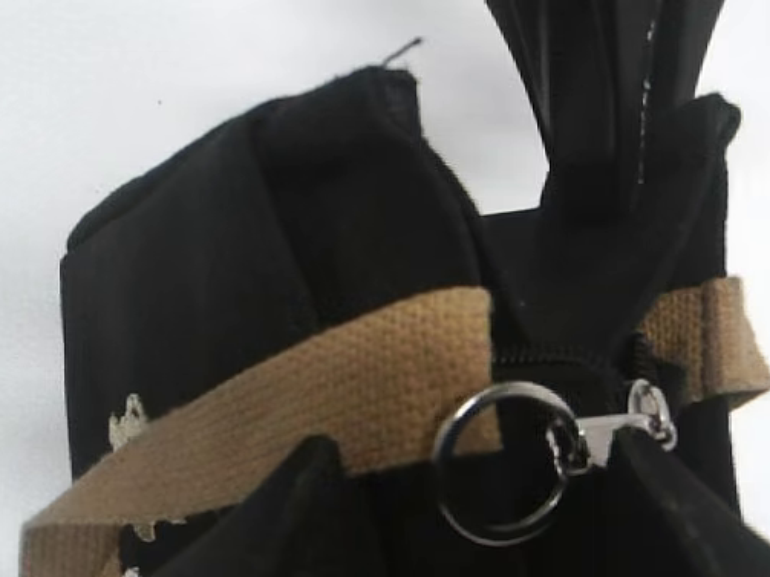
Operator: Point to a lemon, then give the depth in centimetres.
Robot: I can't spot any lemon.
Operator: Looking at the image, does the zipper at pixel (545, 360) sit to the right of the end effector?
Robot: yes
